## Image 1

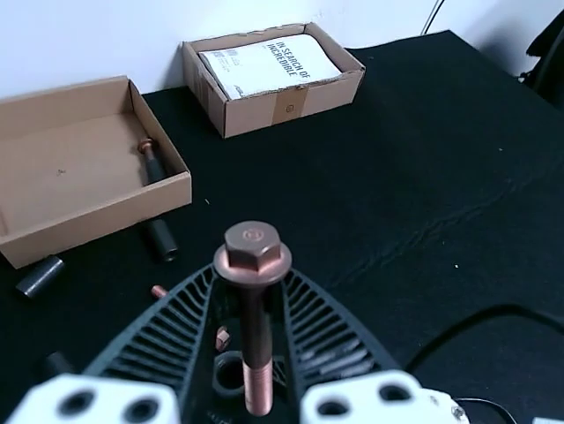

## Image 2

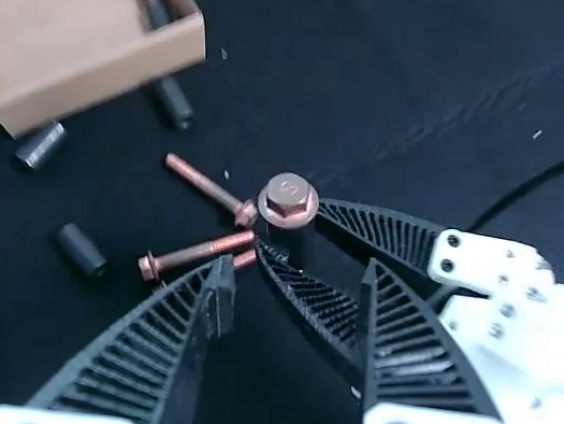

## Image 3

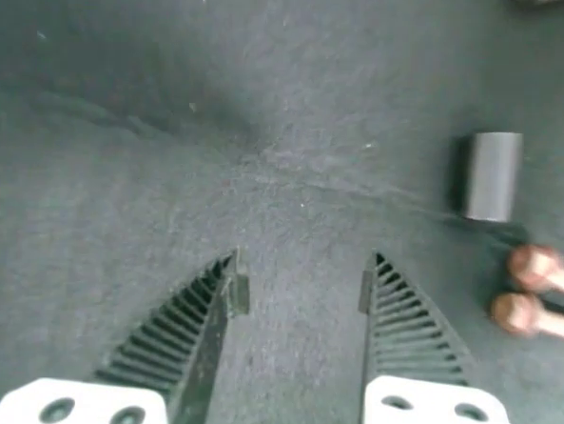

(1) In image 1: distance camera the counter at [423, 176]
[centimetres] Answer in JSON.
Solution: {"value_cm": 45.0}
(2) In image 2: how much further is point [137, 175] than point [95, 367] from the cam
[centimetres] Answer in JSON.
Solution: {"value_cm": 20.7}
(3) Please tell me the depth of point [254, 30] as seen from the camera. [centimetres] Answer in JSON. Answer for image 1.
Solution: {"value_cm": 49.6}
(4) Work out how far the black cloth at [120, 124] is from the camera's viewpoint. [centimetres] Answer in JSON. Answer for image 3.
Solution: {"value_cm": 16.2}
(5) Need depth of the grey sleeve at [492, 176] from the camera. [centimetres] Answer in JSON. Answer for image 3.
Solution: {"value_cm": 16.2}
